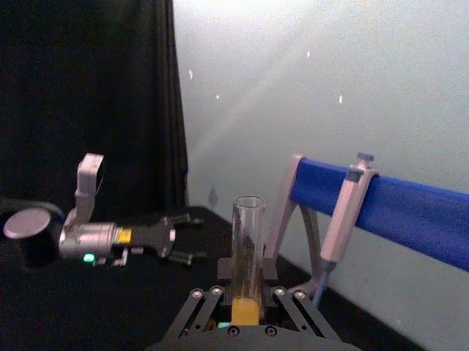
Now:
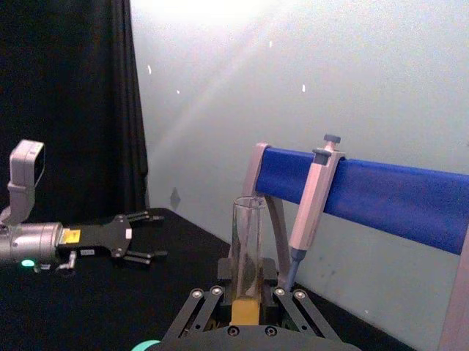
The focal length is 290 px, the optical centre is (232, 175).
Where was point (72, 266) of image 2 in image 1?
[124, 262]
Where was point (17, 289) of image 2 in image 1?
[77, 277]
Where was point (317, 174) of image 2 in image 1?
[350, 190]
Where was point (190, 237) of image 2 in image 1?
[226, 236]
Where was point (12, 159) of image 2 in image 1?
[79, 171]
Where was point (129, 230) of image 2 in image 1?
[173, 232]
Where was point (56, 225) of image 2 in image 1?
[111, 225]
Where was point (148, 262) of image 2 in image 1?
[189, 262]
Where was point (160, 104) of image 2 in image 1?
[200, 108]
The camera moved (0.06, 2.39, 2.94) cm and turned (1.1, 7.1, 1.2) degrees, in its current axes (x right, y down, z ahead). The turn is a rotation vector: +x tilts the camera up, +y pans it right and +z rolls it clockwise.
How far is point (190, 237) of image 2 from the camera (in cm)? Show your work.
Same point in image 1: (226, 236)
Lens distortion: small
With the camera's turn undone = (226, 236) rotated by (-1.1, -7.1, -1.2) degrees = (191, 243)
Parallax in y = 243 - 237 = 6 px, too small to triangulate
Depth by eye ≈ 75.3 cm
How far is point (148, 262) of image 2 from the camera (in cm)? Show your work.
Same point in image 1: (189, 262)
Lens distortion: small
With the camera's turn undone = (189, 262) rotated by (-1.1, -7.1, -1.2) degrees = (153, 272)
Parallax in y = 272 - 262 = 10 px
Pixels from centre = 272 - 175 = 97 px
Depth = (focal length × move down - pixels from centre × move ahead) / parallax = (290 × 2.39 - 97 × 2.94) / 10 = (693.1 - 285.18) / 10 = 407.92 / 10 = 40.8 cm
